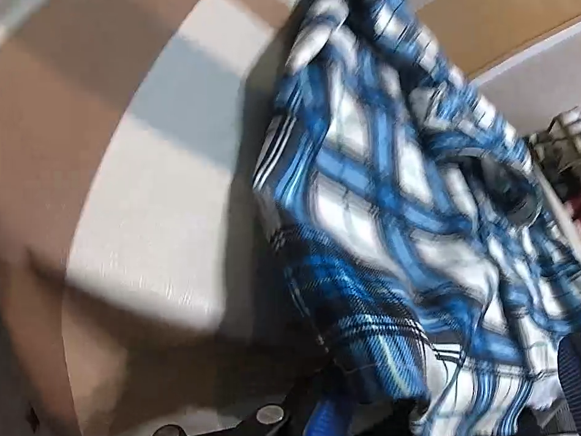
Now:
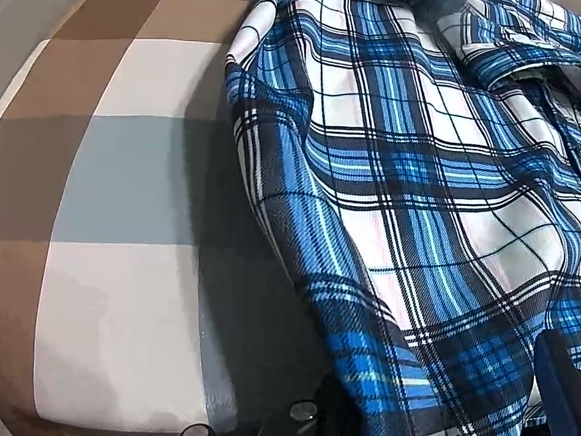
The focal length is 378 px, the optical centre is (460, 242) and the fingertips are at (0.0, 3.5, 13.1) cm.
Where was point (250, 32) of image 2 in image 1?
[310, 44]
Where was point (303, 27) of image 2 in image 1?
[337, 56]
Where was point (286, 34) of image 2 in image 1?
[325, 57]
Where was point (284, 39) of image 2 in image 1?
[322, 60]
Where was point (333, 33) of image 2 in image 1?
[351, 69]
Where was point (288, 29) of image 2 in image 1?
[327, 53]
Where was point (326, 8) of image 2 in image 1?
[348, 46]
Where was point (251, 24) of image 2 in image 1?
[312, 39]
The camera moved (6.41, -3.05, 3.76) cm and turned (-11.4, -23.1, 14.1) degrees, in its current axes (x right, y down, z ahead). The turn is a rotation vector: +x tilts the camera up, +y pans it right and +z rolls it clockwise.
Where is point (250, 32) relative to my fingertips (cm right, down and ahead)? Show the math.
Match in image 1: (310, 44)
Lens distortion: too large to triangulate
Depth ≈ 14.5 cm
Right of the camera ≈ -10.5 cm
Down from the camera ≈ -10.5 cm
From the fingertips = (right, down, depth) - fingertips = (-10.5, -10.5, 14.5) - (0.0, 3.5, 13.1) = (-10.5, -14.0, 1.4) cm
Would the fingertips close on that exact spot? no
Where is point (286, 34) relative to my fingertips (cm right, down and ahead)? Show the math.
Match in image 1: (325, 57)
Lens distortion: noticeable, but triangulation still works here
With the camera's turn undone = (325, 57) rotated by (11.4, 23.1, -14.1) degrees = (425, -3)
Parallax in x = 425 - 286 = 139 px
Pixels from centre = 425 - 460 = -35 px
Depth = (focal length * move right - pixels from centre * move ahead) / parallax = (378 * 6.41 - (-35) * 3.76) / 139 = (2422.98 - (-131.6)) / 139 = 2554.58 / 139 = 18.4 cm
Right of the camera ≈ -10.5 cm
Down from the camera ≈ -12.5 cm
From the fingertips = (right, down, depth) - fingertips = (-10.5, -12.5, 18.4) - (0.0, 3.5, 13.1) = (-10.5, -16.0, 5.3) cm
Would the fingertips close on that exact spot? no
